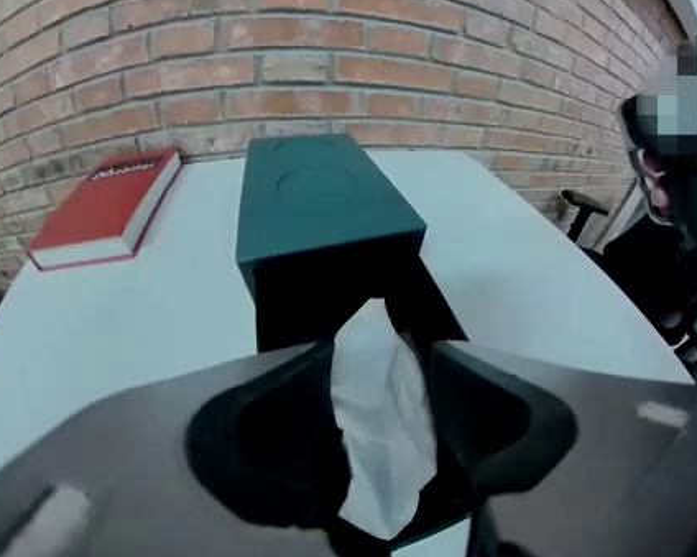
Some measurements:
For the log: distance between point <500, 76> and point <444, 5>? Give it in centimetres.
Somewhere around 20.3 centimeters.
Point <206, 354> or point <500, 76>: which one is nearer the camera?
Point <206, 354>, it seems.
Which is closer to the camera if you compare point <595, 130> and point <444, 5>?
Point <444, 5> is nearer.
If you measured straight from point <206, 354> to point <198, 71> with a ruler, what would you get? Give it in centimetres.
It comes to 41.9 centimeters.
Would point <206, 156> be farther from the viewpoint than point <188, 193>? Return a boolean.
True
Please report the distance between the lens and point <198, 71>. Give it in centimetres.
I'd estimate 28.5 centimeters.
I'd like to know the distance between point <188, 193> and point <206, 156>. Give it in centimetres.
Somewhere around 11.4 centimeters.
